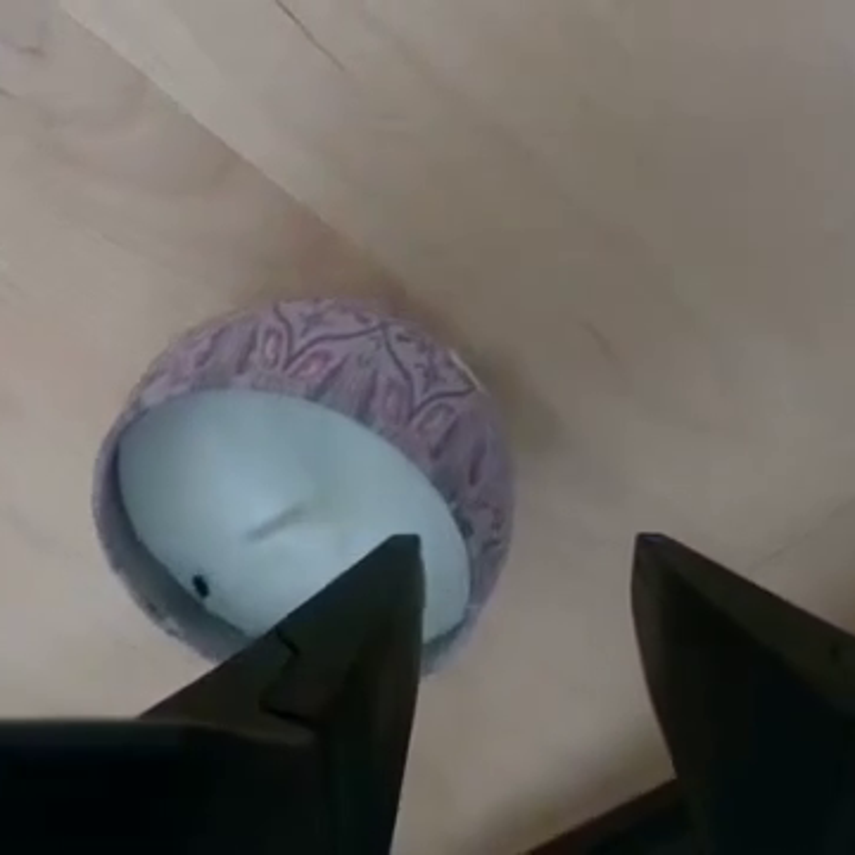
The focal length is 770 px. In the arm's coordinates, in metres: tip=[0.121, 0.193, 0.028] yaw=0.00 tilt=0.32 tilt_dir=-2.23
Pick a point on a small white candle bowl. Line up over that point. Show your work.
Small white candle bowl: pixel (305, 442)
Where the gripper would land: (545, 428)
Offset right in the image ≈ -0.032 m
Offset up in the image ≈ 0.015 m
Image right, in the arm's axes = (cos(yaw), sin(yaw)) = (cos(0.00), sin(0.00)) = (1.000, 0.000)
Image up, in the arm's axes = (-sin(yaw), cos(yaw)) = (0.000, 1.000)
Move = offset right × image right + offset up × image up = -0.032 × (1.000, 0.000) + 0.015 × (0.000, 1.000) = (-0.032, 0.015) m
Goal = tip + move = (0.121, 0.193) + (-0.032, 0.015) = (0.089, 0.208) m
Length of the move = √((-0.032)² + 0.015²) = 0.035 m
Lined up before the move (within 0.02 m)? 0.035 ≥ 0.02, so no
